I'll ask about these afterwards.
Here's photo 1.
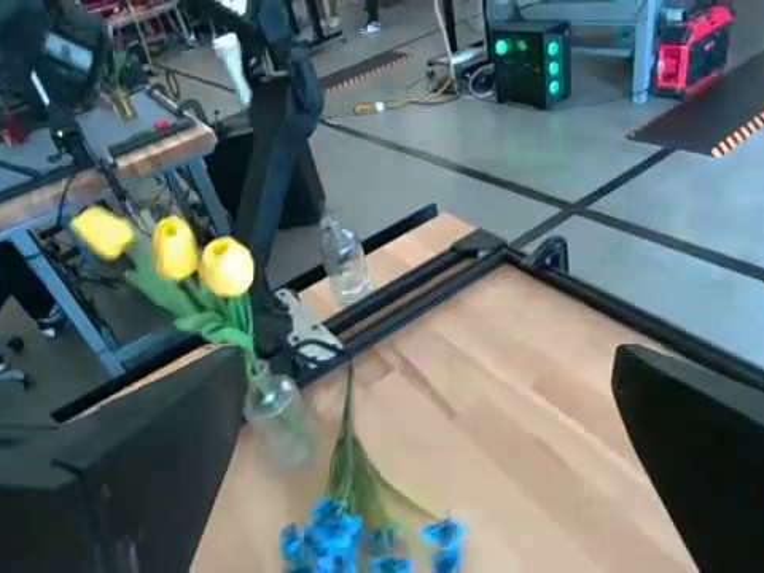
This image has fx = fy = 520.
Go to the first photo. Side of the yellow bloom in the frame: left.
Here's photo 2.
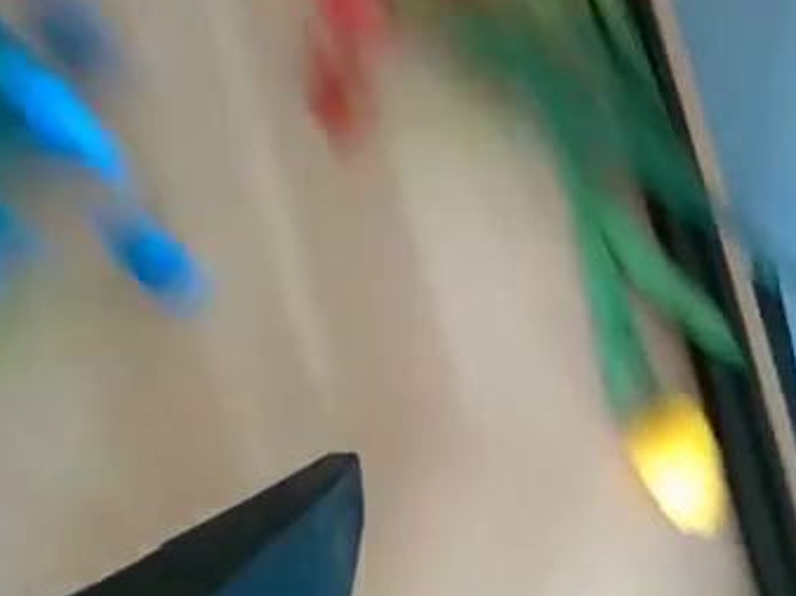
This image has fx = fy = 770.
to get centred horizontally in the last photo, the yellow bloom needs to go left.
